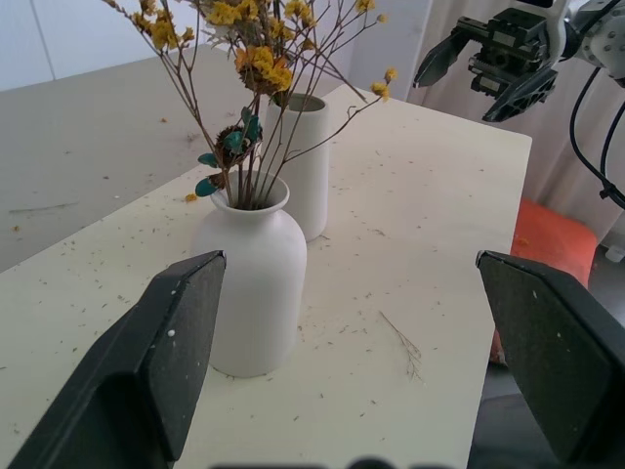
the taller vase located at x=304, y=161 z distance from camera	34.4 cm
the short vase located at x=249, y=283 camera range	22.3 cm
proximity winner point x=256, y=291 vs point x=340, y=185	point x=256, y=291
